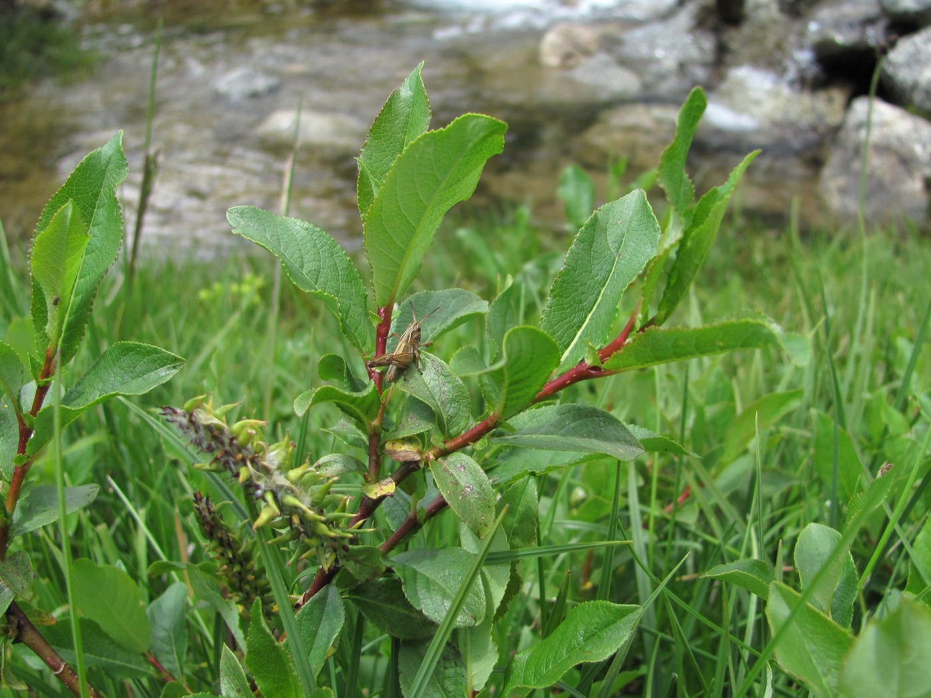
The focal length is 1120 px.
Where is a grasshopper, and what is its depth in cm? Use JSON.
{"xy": [403, 350], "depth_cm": 24.3}
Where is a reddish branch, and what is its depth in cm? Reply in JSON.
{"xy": [453, 443], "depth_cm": 25.2}
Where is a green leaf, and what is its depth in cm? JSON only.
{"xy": [96, 225], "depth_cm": 26.8}
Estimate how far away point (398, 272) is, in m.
0.250
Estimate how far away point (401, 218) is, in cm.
24.2
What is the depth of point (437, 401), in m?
0.247
